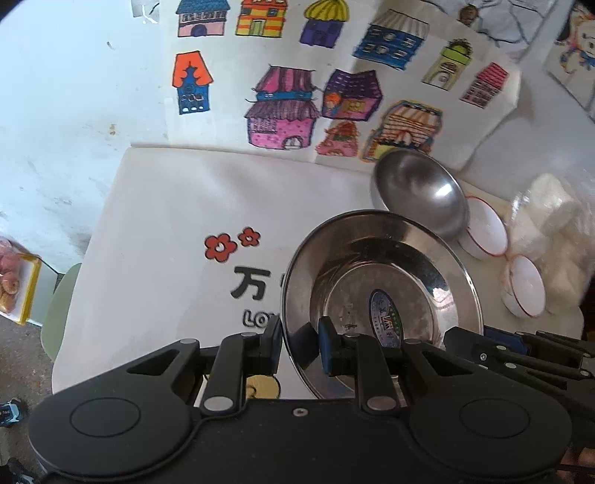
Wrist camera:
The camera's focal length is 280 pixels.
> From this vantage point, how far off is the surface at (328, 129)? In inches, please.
11.4 inches.
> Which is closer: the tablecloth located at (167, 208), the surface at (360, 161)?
The tablecloth located at (167, 208).
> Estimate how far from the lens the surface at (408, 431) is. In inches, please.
1.9 inches.
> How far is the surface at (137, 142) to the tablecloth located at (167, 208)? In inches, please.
4.8 inches.
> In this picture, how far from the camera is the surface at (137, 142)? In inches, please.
11.7 inches.
